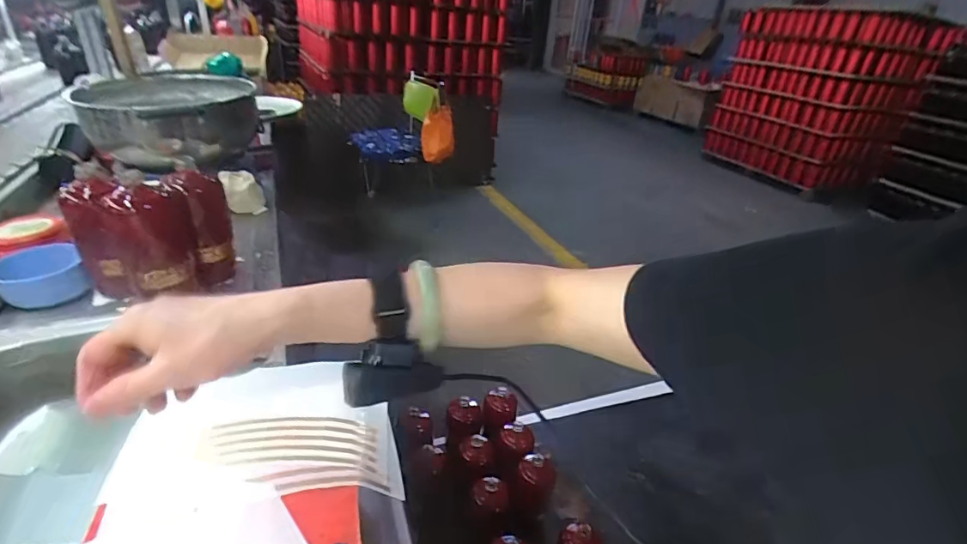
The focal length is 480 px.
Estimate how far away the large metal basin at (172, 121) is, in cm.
95.0
